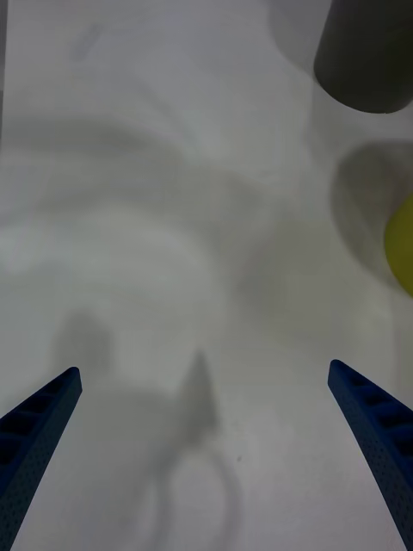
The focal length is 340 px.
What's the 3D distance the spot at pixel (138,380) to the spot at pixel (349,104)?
18.8 inches.
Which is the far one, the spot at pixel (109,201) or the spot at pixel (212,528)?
The spot at pixel (109,201).
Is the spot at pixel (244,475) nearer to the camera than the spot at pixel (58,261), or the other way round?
The spot at pixel (244,475).
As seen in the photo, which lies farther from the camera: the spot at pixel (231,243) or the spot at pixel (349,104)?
The spot at pixel (349,104).
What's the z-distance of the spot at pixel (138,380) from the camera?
12.0 inches.
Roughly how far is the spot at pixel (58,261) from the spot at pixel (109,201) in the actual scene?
3.4 inches.
